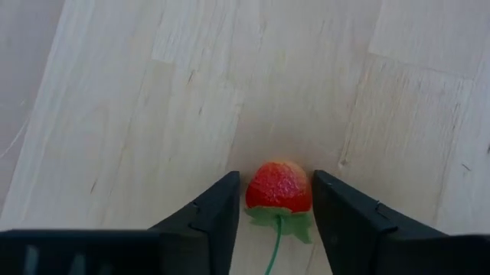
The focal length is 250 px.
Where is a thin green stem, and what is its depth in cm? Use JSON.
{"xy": [279, 218], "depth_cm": 9.1}
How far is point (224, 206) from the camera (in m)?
0.073
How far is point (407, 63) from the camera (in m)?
0.099
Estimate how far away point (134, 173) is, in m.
0.100
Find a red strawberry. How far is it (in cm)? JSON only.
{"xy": [278, 195], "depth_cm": 8.8}
